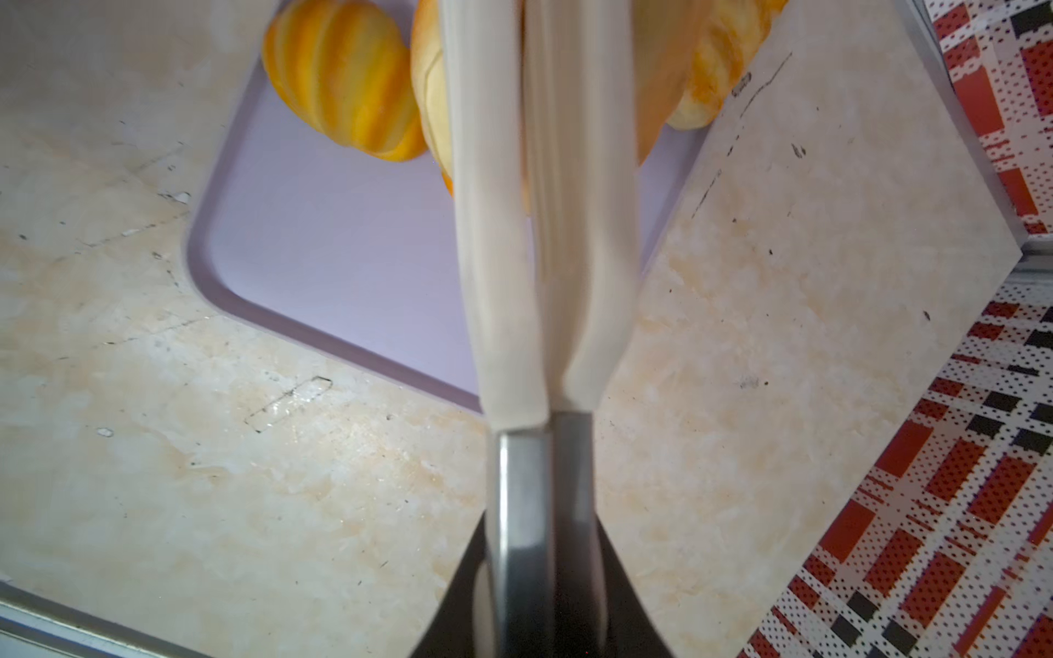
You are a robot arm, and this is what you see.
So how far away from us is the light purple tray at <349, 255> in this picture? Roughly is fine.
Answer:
24 centimetres
